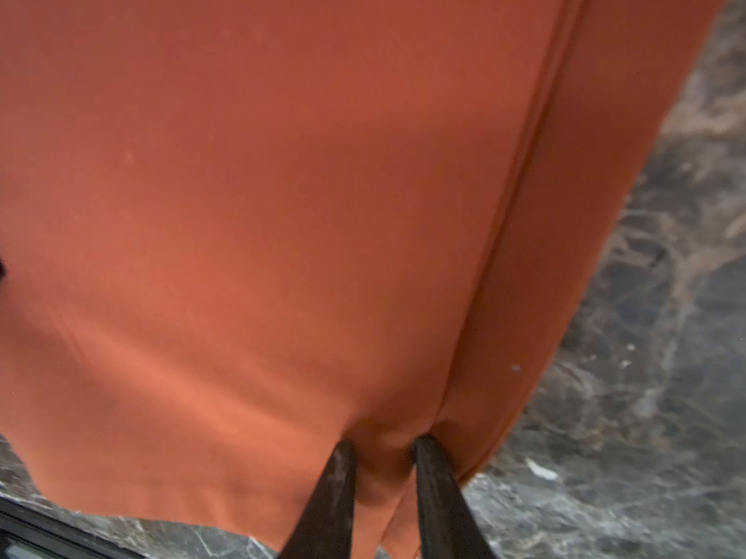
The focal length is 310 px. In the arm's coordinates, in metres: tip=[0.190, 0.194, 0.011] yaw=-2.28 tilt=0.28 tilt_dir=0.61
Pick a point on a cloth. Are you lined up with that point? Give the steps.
Cloth: at (292, 206)
Going straight down, the gripper lands at: (386, 457)
Offset right in the picture ≈ -0.022 m
Offset up in the picture ≈ 0.069 m
Picture right, in the arm's axes = (cos(yaw), sin(yaw)) = (cos(-2.28), sin(-2.28)) = (-0.651, -0.759)
Picture up, in the arm's axes = (-sin(yaw), cos(yaw)) = (0.759, -0.651)
Move = offset right * picture right + offset up * picture up = -0.022 * (-0.651, -0.759) + 0.069 * (0.759, -0.651) = (0.067, -0.028) m
Target = tip + move = (0.190, 0.194) + (0.067, -0.028) = (0.257, 0.166) m
Distance to move = sqrt(0.067^2 + (-0.028)^2) = 0.073 m
Lined up (within 0.02 m)? 0.073 >= 0.02, so no
